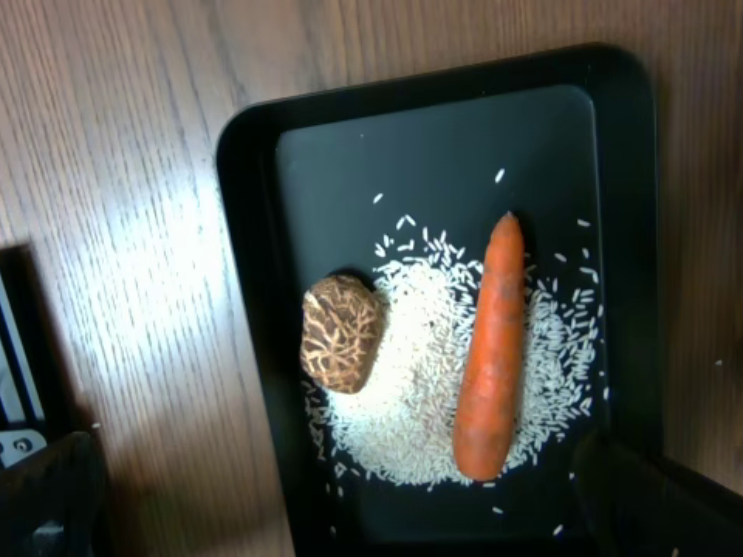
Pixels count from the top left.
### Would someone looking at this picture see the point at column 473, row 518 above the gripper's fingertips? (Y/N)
N

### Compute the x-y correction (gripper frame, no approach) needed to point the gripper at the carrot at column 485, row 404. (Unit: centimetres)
right: 7.3, then down: 9.5

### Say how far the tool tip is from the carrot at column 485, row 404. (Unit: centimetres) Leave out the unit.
17.6

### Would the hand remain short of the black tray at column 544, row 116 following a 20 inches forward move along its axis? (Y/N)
N

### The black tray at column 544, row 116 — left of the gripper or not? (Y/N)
N

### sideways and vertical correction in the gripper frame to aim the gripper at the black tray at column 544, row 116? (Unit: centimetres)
right: 9.8, then up: 3.7

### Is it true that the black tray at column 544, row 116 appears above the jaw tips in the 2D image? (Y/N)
Y

